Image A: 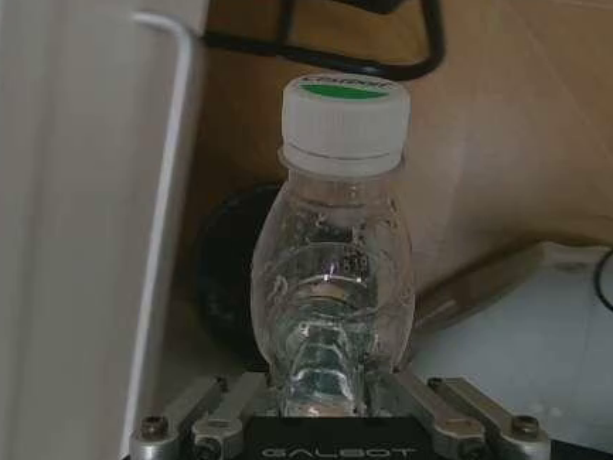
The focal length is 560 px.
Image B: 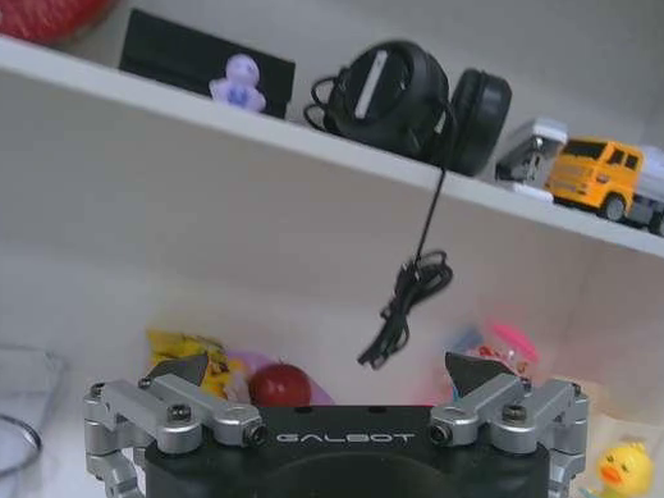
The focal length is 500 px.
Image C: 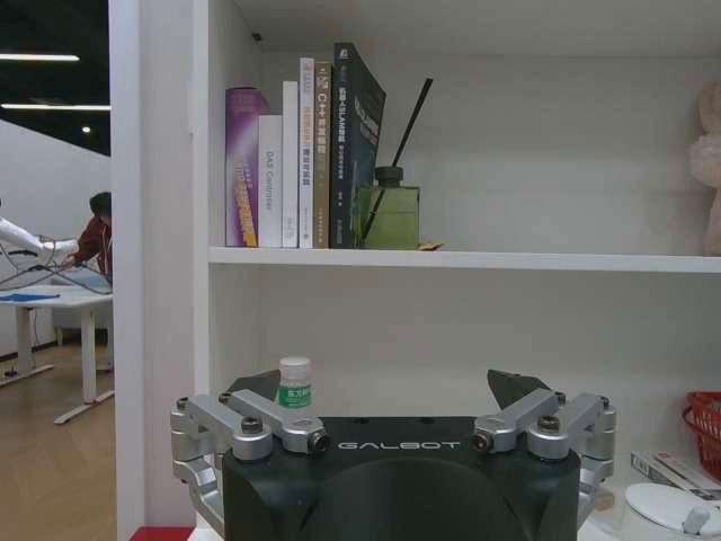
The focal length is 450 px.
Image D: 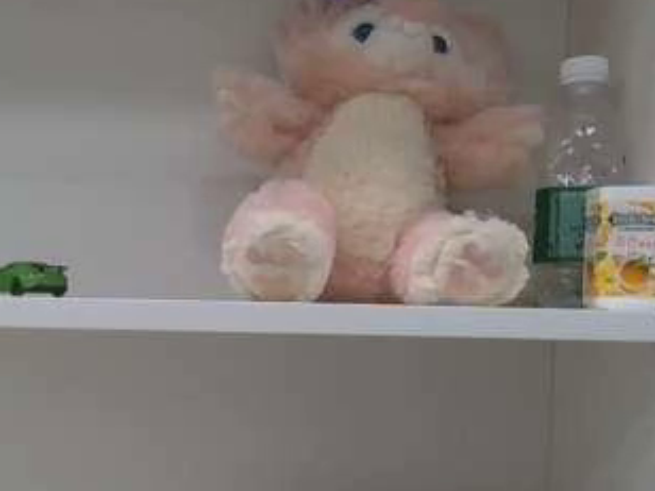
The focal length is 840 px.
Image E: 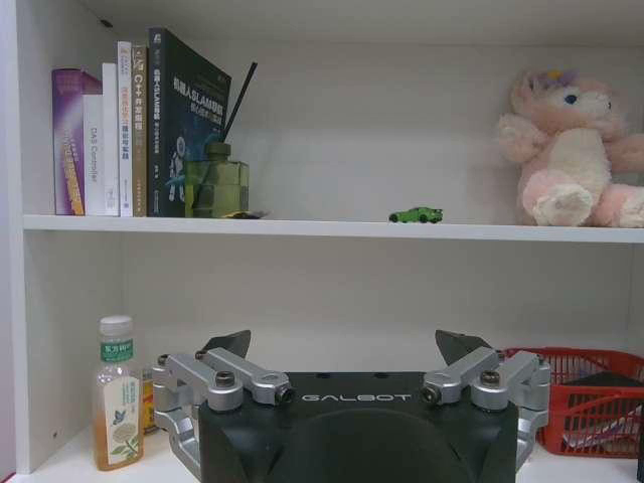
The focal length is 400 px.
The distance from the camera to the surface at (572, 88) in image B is 72.5 centimetres.
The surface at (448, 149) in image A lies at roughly 91.5 centimetres from the camera.
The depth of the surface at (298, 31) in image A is 96.2 centimetres.
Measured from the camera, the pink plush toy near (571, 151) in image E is 60.7 centimetres away.
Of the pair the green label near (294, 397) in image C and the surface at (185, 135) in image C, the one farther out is the surface at (185, 135) in image C.
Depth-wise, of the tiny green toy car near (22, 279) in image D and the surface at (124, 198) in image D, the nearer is the tiny green toy car near (22, 279) in image D.
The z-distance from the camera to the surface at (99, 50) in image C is 387.4 centimetres.
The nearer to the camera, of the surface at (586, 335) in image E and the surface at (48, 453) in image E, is the surface at (48, 453) in image E.
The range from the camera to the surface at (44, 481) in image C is 203.6 centimetres.
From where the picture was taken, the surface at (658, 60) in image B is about 76.0 centimetres away.
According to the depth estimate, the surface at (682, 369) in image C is 75.7 centimetres from the camera.
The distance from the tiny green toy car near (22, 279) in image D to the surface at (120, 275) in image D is 16.2 centimetres.
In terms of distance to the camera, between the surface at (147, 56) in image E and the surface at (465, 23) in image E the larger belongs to the surface at (465, 23) in image E.
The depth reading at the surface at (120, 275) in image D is 72.2 centimetres.
